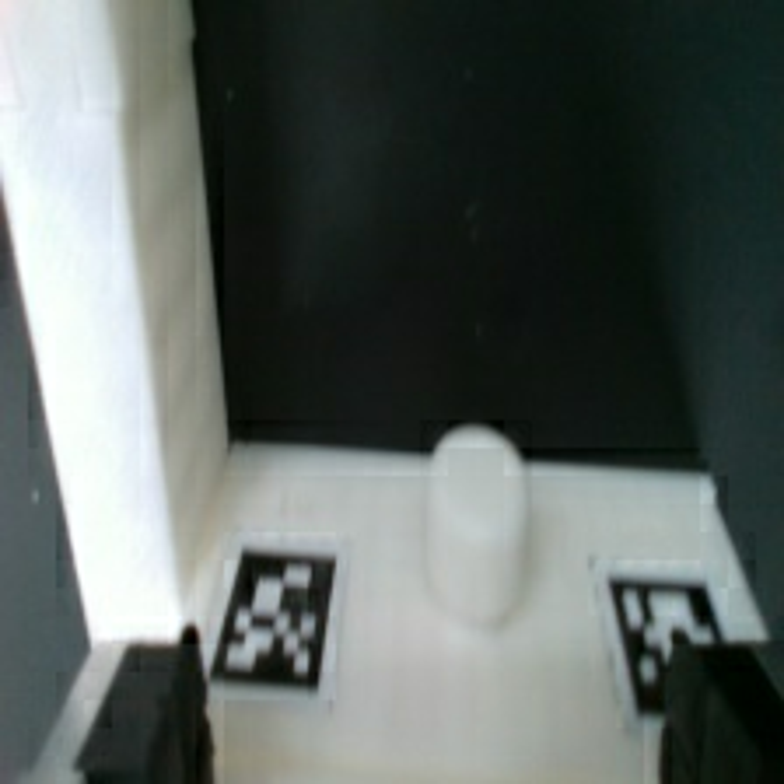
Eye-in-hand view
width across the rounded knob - 0.7 inches.
